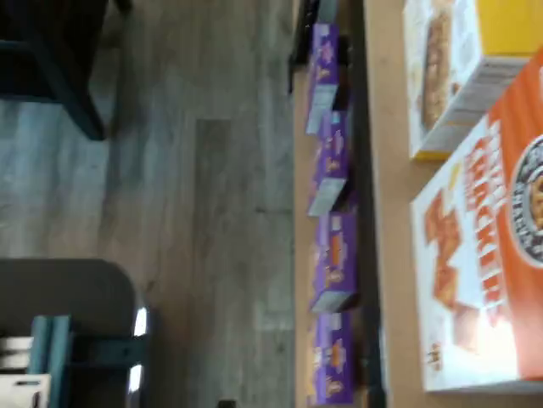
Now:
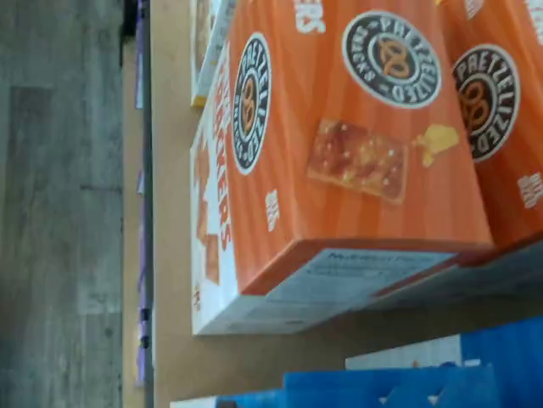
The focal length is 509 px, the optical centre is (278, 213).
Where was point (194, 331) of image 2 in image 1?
[428, 387]
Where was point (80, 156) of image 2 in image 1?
[254, 182]
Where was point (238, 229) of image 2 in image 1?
[524, 318]
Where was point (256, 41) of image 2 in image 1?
out of view
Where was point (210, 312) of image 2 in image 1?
[462, 379]
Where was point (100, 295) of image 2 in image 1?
[273, 313]
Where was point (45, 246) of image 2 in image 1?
[226, 265]
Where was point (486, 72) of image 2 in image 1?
out of view
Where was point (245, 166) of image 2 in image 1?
[538, 259]
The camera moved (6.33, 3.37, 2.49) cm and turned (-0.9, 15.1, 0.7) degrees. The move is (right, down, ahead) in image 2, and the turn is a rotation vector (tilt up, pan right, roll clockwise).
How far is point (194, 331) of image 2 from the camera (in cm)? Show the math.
Match in image 1: (428, 387)
Lens distortion: small
Corrected for the turn = (428, 387) rotated by (0.9, -15.1, -0.7) degrees = (291, 370)
Shift in x = 291 - 194 = 97 px
Pixels from centre = 291 - 278 = 13 px
Depth = (focal length * move right - pixels from centre * move ahead) / shift = (509 * 6.33 - 13 * 2.49) / 97 = (3221.97 - 32.37) / 97 = 3189.6 / 97 = 32.9 cm
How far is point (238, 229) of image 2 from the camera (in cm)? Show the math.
Match in image 1: (524, 318)
Lens distortion: small
Corrected for the turn = (524, 318) rotated by (0.9, -15.1, -0.7) degrees = (375, 299)
Shift in x = 375 - 238 = 137 px
Pixels from centre = 375 - 278 = 97 px
Depth = (focal length * move right - pixels from centre * move ahead) / shift = (509 * 6.33 - 97 * 2.49) / 137 = (3221.97 - 241.53) / 137 = 2980.44 / 137 = 21.8 cm
